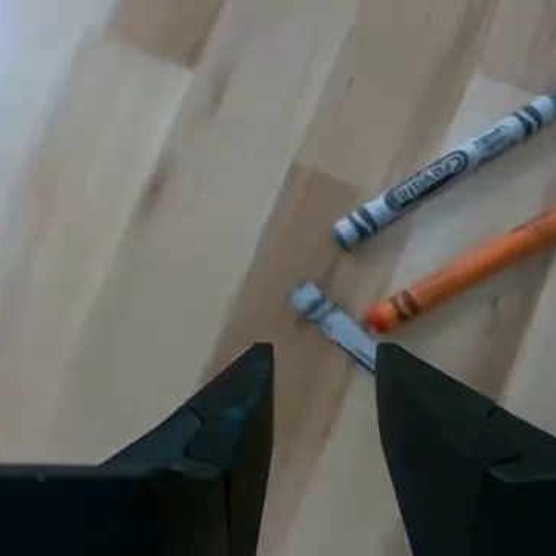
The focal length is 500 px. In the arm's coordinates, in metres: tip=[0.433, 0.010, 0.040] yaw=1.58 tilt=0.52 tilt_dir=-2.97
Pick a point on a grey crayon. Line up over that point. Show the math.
Grey crayon: at (331, 322)
Going straight down, the gripper lands at: (331, 369)
Gap right in the image ≈ 0.000 m
Gap up in the image ≈ 0.014 m
Image right, in the arm's axes = (cos(yaw), sin(yaw)) = (cos(1.58), sin(1.58)) = (-0.009, 1.000)
Image up, in the arm's axes = (-sin(yaw), cos(yaw)) = (-1.000, -0.009)
Move = gap right · image right + gap up · image up = 0.000 · (-0.009, 1.000) + 0.014 · (-1.000, -0.009) = (-0.014, 0.000) m
New position = tip + move = (0.433, 0.010) + (-0.014, 0.000) = (0.419, 0.010) m
Length of the move = √((-0.014)² + 0.000²) = 0.014 m
Lined up before moving (within 0.02 m)? 0.014 < 0.02, so yes
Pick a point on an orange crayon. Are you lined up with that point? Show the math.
Orange crayon: at (501, 252)
Going straight down, the gripper lands at: (331, 369)
Gap right in the image ≈ 0.051 m
Gap up in the image ≈ 0.035 m
Image right, in the arm's axes = (cos(yaw), sin(yaw)) = (cos(1.58), sin(1.58)) = (-0.009, 1.000)
Image up, in the arm's axes = (-sin(yaw), cos(yaw)) = (-1.000, -0.009)
Move = gap right · image right + gap up · image up = 0.051 · (-0.009, 1.000) + 0.035 · (-1.000, -0.009) = (-0.035, 0.051) m
New position = tip + move = (0.433, 0.010) + (-0.035, 0.051) = (0.398, 0.061) m
Length of the move = √((-0.035)² + 0.051²) = 0.062 m
Lined up (within 0.02 m)? 0.062 ≥ 0.02, so no
